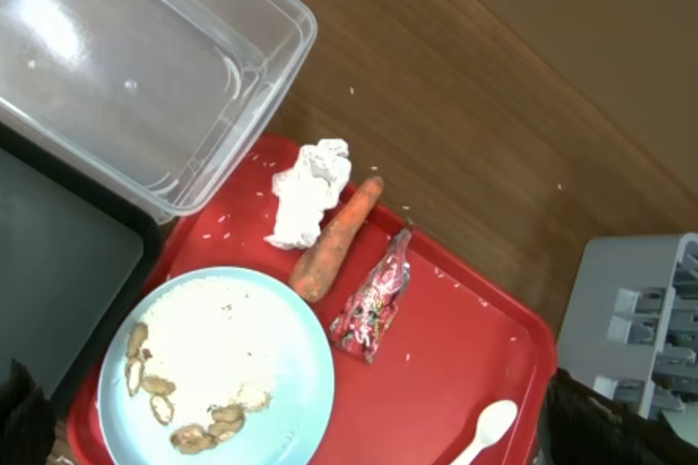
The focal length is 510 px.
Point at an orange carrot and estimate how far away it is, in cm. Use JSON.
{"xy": [314, 275], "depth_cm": 42.0}
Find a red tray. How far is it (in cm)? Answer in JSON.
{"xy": [468, 355], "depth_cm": 50.5}
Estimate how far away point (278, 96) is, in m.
0.36
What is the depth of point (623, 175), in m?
0.63
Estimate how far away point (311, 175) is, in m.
0.43
